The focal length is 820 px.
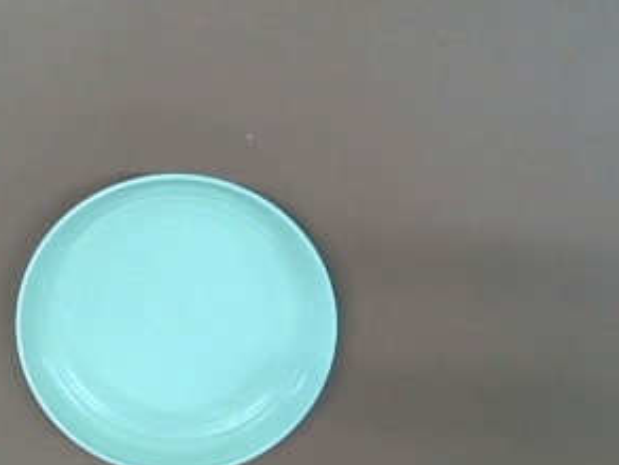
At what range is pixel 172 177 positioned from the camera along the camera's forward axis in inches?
19.47

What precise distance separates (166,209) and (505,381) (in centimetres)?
25.4

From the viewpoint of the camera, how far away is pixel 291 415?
53.6cm

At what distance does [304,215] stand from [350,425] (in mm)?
149

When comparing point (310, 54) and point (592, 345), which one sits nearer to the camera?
point (310, 54)

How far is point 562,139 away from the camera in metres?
0.530

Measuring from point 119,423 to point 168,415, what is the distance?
3.3cm

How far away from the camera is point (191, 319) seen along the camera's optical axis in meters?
0.523

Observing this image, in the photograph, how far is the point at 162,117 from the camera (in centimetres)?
49.5

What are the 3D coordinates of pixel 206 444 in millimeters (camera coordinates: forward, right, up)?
(536, -69, -141)

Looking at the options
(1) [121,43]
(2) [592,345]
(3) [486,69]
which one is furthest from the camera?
(2) [592,345]

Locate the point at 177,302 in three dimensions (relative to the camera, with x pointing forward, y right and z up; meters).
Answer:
(0.520, -0.085, -0.045)

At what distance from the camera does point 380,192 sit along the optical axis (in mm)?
523

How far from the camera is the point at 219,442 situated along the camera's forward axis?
537 mm

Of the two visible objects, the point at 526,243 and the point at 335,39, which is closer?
the point at 335,39

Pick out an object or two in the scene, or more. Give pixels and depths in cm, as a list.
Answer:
- green plate [174, 325]: 52.3 cm

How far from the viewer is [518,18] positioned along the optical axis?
51.0cm

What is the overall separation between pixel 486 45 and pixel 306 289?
0.602ft
